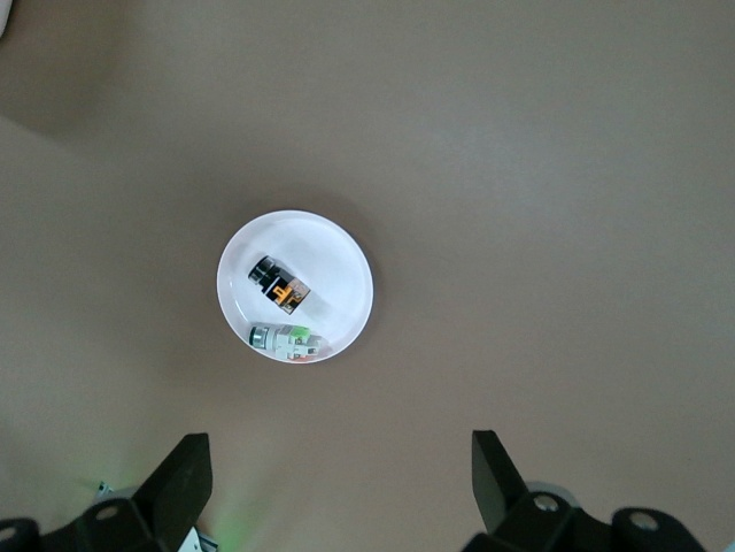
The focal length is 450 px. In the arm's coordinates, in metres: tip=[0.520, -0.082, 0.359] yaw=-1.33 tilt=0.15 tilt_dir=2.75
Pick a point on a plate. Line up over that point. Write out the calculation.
Plate: at (304, 242)
Going straight down, the gripper lands at: (384, 256)
Error right in the image ≈ -0.092 m
Error up in the image ≈ 0.017 m
Image right, in the arm's axes = (cos(yaw), sin(yaw)) = (cos(-1.33), sin(-1.33)) = (0.238, -0.971)
Image up, in the arm's axes = (-sin(yaw), cos(yaw)) = (0.971, 0.238)
Move = error right × image right + error up × image up = -0.092 × (0.238, -0.971) + 0.017 × (0.971, 0.238) = (-0.005, 0.093) m
Goal = tip + move = (0.520, -0.082) + (-0.005, 0.093) = (0.515, 0.011) m
Distance to move = √((-0.005)² + 0.093²) = 0.093 m
Already lined up (within 0.02 m)? 0.093 ≥ 0.02, so no
